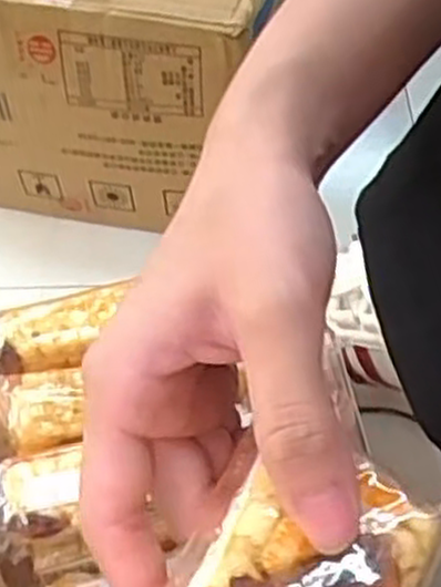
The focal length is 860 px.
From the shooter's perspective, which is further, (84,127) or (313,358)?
(84,127)

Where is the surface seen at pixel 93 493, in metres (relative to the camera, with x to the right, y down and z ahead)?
(-0.033, 0.051, 0.228)

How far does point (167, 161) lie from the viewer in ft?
1.829

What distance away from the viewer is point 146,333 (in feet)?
0.726

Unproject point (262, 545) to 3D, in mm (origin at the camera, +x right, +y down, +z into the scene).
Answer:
(10, 59, 209)

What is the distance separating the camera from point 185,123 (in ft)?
1.711

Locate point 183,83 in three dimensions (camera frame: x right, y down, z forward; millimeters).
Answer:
(-22, -126, 501)

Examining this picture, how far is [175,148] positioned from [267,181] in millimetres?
325

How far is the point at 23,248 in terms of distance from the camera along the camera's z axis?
63.0cm

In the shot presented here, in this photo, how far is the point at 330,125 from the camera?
0.854 feet

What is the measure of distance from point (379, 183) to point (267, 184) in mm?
138

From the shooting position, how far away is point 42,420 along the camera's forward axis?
15.26 inches

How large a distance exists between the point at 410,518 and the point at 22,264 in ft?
1.489

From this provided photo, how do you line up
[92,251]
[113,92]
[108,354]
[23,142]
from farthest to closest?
[92,251] > [23,142] > [113,92] > [108,354]

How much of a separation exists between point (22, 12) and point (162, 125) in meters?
0.108

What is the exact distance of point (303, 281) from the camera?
0.204 meters

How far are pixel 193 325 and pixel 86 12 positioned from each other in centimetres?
32.4

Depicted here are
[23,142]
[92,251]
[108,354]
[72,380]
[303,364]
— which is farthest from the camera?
[92,251]

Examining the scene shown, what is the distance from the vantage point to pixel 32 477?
373mm

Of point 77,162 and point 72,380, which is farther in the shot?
point 77,162

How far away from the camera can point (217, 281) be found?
0.214 meters

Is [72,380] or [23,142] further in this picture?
[23,142]

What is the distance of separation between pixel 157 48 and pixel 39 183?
16.9cm
